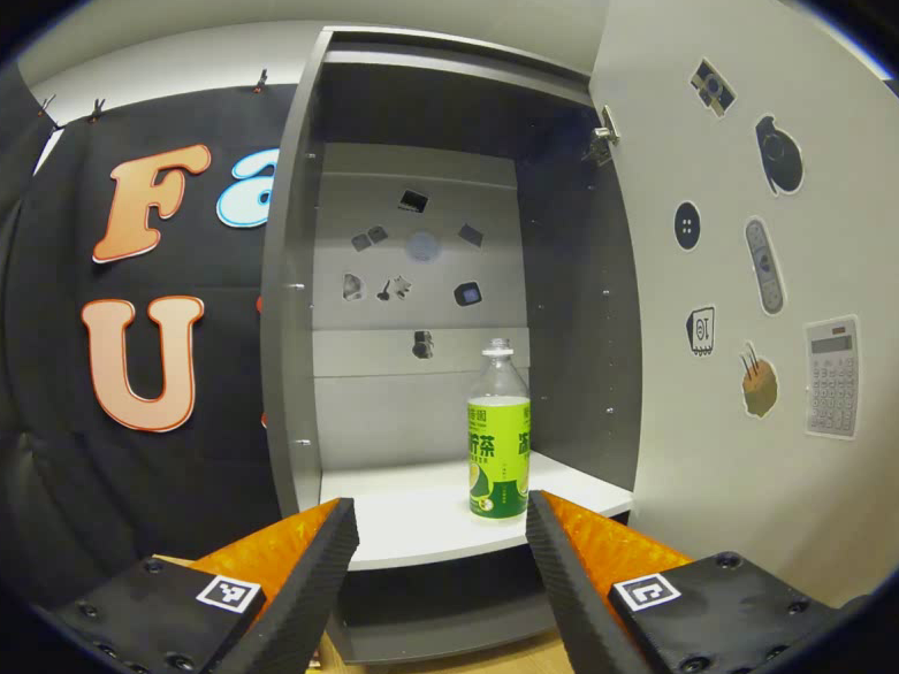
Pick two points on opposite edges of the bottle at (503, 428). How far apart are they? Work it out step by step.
Actual span ≈ 5.9 cm
Edges: (469, 428), (530, 428)
Span in the image = 530 - 469 = 61 px
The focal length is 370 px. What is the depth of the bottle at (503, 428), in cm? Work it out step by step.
Distance = focal length × actual span / span in the image = 370 × 5.9 / 61 = 35.8 cm
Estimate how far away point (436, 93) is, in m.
0.397
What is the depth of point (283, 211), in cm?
24.5
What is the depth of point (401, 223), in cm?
58.4
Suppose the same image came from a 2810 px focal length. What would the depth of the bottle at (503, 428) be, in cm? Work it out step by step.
Distance = focal length × actual span / span in the image = 2810 × 5.9 / 61 = 271.8 cm
